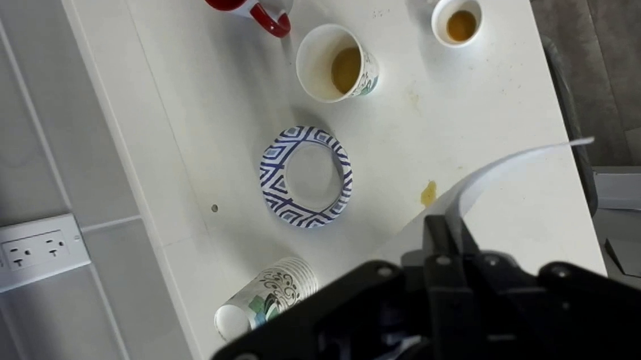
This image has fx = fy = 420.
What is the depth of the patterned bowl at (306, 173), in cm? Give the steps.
Physical size ≈ 14.9 cm
Opposite edges: (292, 128), (320, 226)
Size in pixels = √((320 − 292)² + (226 − 128)²) = 102 px
Distance from the camera = focal length × physical size / size in pixels = 420 × 14.9 / 102 = 61.4 cm
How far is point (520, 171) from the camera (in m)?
0.546
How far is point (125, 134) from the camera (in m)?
0.634
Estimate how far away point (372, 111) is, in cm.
59.4
